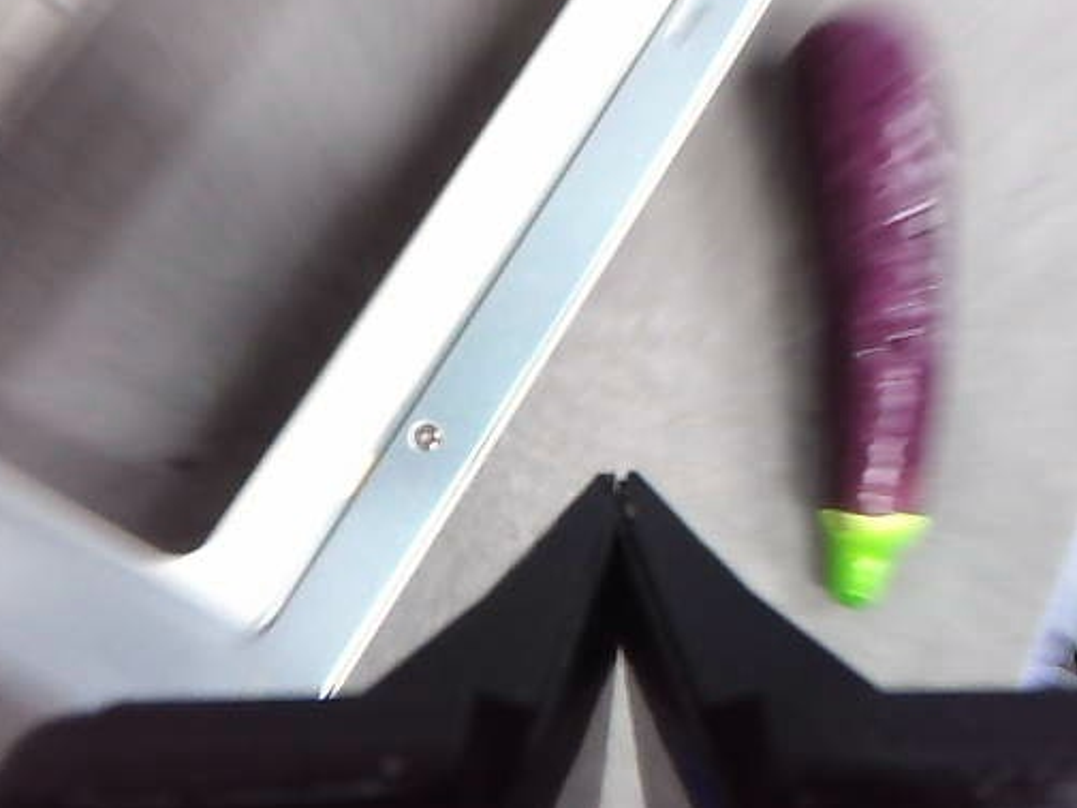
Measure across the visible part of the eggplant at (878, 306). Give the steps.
Real size: about 3.4 cm
Endpoints: (824, 309), (944, 303)
Apparent size = sqrt((944 - 824)^2 + (309 - 303)^2) = 120 px
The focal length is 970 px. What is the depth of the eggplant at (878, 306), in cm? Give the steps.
Depth = focal length * real size / apparent size = 970 * 3.4 / 120 = 27.5 cm
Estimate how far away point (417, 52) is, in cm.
28.6
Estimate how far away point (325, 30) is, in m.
0.28
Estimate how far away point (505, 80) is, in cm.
29.1
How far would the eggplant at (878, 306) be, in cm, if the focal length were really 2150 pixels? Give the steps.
Depth = focal length * real size / apparent size = 2150 * 3.4 / 120 = 60.9 cm
